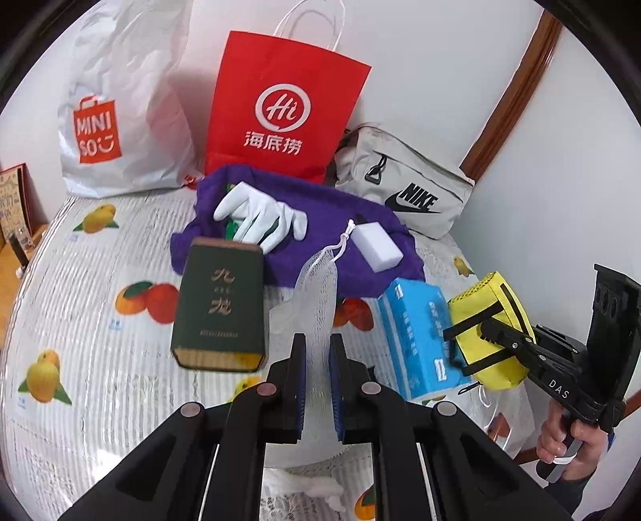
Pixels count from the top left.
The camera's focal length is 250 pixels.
If I'm looking through this camera, how far away is the surface at (177, 394) (centimetres)? Answer: 18.5
How far apart, point to point, are the surface at (339, 363) and the surface at (294, 435) (centimetres)? Answer: 3.6
Which is the closer of the two, the surface at (294, 435) or the surface at (339, 363)? Answer: surface at (294, 435)
What's the distance between the surface at (290, 285) and the surface at (355, 107) (centimetres)? Answer: 42.7
Assess if the surface at (290, 285) is at a larger distance from the camera than the surface at (162, 347). Answer: Yep
Which of the surface at (137, 347) and the surface at (355, 107) is at the greater distance from the camera? Answer: surface at (355, 107)
The surface at (137, 347) from the surface at (162, 347), distance (centimetres)? Answer: 2.9
